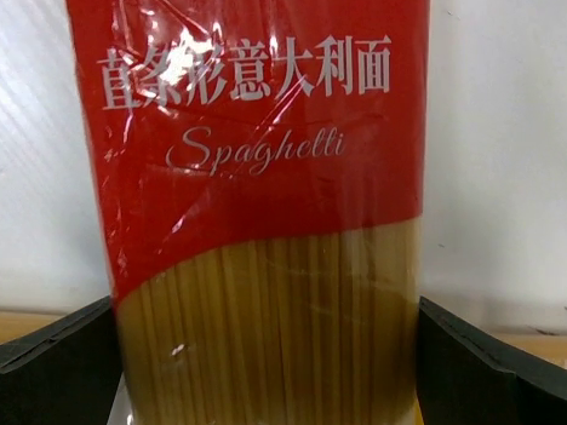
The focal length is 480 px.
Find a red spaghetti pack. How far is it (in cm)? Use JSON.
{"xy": [268, 200], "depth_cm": 10.6}
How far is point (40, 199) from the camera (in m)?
0.145
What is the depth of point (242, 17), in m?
0.095
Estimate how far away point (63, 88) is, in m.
0.133
